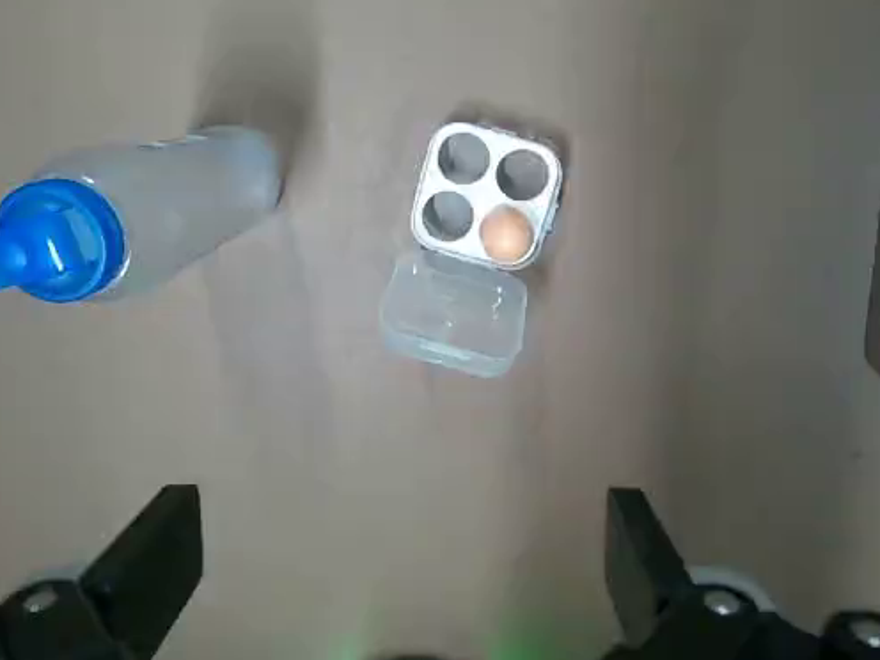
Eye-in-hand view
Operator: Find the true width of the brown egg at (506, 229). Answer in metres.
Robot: About 0.042 metres, judging by the image.
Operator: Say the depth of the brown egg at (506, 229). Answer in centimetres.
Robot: Close to 51.7 centimetres.
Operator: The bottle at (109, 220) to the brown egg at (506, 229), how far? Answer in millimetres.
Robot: Looks like 275 millimetres.
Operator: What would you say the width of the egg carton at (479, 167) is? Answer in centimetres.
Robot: Maybe 10.6 centimetres.
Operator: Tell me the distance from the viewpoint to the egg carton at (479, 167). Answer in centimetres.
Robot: Its depth is about 53.7 centimetres.
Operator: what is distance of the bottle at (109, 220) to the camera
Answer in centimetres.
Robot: 34.7 centimetres or so.
